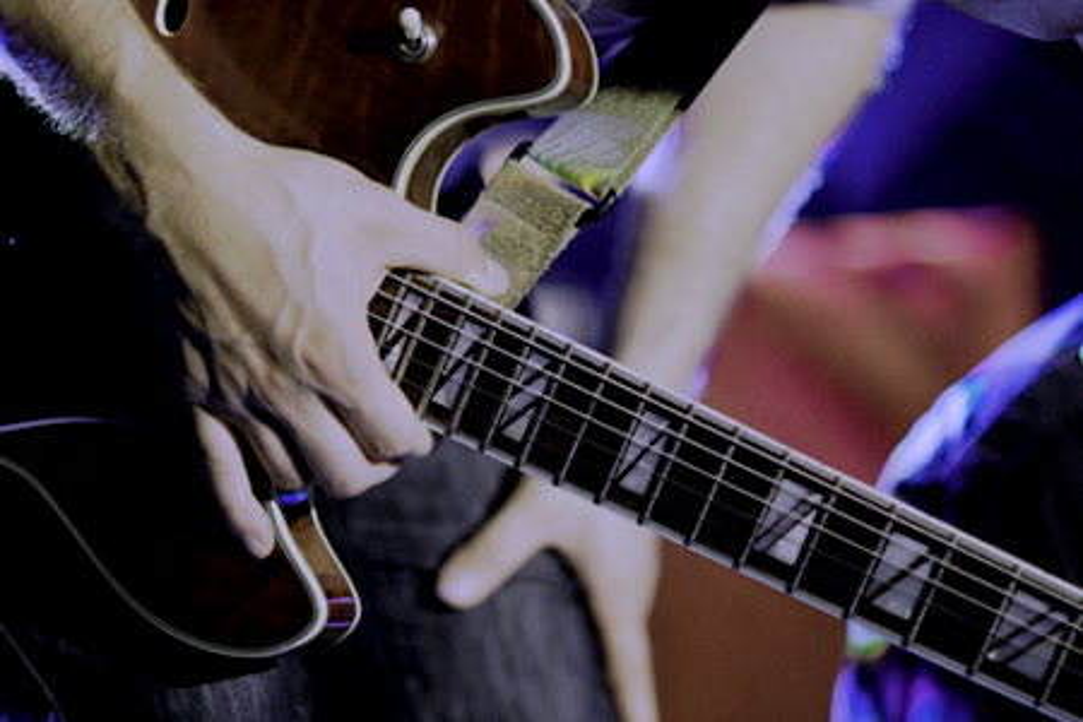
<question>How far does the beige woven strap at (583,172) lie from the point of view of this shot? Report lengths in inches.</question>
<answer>I'd say 13.9 in.</answer>
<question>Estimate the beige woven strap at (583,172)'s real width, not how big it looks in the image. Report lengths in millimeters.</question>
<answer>41 mm</answer>
